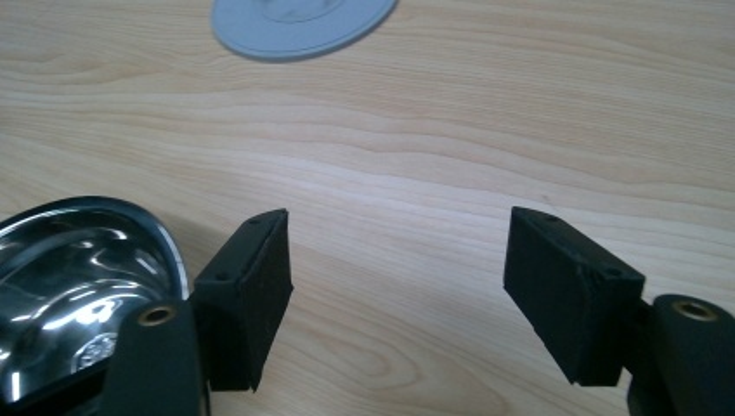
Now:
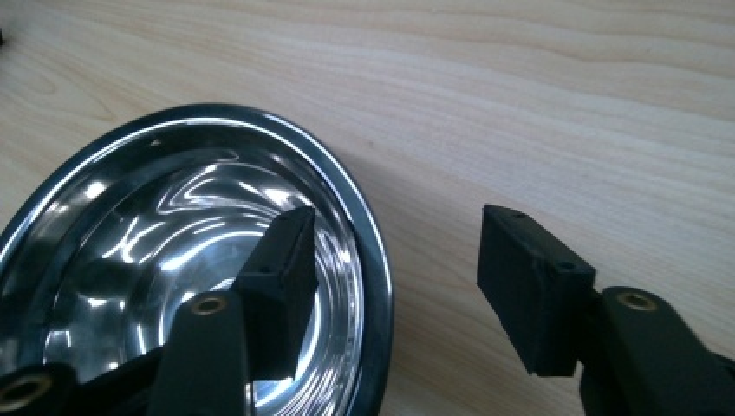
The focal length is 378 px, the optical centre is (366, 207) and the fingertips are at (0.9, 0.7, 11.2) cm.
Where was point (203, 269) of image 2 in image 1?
[81, 329]
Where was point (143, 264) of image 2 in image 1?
[24, 325]
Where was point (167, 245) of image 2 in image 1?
[47, 309]
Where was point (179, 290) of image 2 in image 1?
[59, 347]
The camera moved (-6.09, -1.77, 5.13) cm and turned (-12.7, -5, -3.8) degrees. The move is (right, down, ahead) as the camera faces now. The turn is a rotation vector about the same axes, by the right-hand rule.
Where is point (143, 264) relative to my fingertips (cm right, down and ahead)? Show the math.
Same point in image 1: (24, 325)
Lens distortion: small
Corrected for the turn = (24, 325) rotated by (12.7, 5, 3.8) degrees = (86, 214)
Disparity in x = 86 - 143 = -57 px
Pixels from centre = 86 - 366 = -280 px
Depth = (focal length × move right - pixels from centre × move ahead) / disparity = (378 × (-6.09) - (-280) × 5.13) / (-57) = (-2302.02 - (-1436.4)) / (-57) = -865.62 / (-57) = 15.2 cm
Right of the camera = (x - centre x) × depth / focal length = (143 - 366) × 15.2 / 378 = -9.0 cm
Down from the camera = (y - centre y) × depth / focal length = (264 - 207) × 15.2 / 378 = 2.3 cm
Offset = (right, down, depth) - fingertips = (-9.0, 2.3, 15.2) - (0.9, 0.7, 11.2) = (-9.9, 1.6, 4.0) cm
Would closing now pinch that exact spot? no
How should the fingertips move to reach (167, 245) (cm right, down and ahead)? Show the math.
Same point in image 1: (47, 309)
Lens distortion: small
Corrected for the turn = (47, 309) rotated by (12.7, 5, 3.8) degrees = (104, 201)
Disparity in x = 104 - 167 = -63 px
Pixels from centre = 104 - 366 = -262 px
Depth = (focal length × move right - pixels from centre × move ahead) / disparity = (378 × (-6.09) - (-262) × 5.13) / (-63) = (-2302.02 - (-1344.06)) / (-63) = -957.96 / (-63) = 15.2 cm
Right of the camera = (x - centre x) × depth / focal length = (167 - 366) × 15.2 / 378 = -8.0 cm
Down from the camera = (y - centre y) × depth / focal length = (245 - 207) × 15.2 / 378 = 1.5 cm
Offset = (right, down, depth) - fingertips = (-8.0, 1.5, 15.2) - (0.9, 0.7, 11.2) = (-8.9, 0.8, 4.0) cm
Would closing now pinch that exact spot? no
